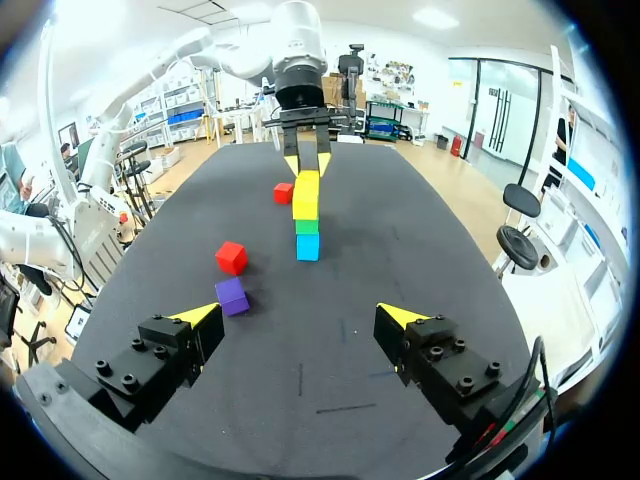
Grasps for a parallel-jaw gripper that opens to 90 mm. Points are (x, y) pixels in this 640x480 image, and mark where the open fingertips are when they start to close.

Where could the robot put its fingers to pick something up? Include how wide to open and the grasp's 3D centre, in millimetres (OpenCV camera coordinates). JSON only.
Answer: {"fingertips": [[216, 273], [250, 252]], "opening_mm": 59, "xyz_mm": [-102, 42, 279]}

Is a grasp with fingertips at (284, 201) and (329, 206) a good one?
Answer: Yes

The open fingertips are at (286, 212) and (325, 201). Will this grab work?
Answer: Yes

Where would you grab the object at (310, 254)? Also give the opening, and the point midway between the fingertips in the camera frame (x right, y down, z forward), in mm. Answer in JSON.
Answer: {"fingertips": [[288, 203], [325, 204]], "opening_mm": 53, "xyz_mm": [0, -40, 297]}

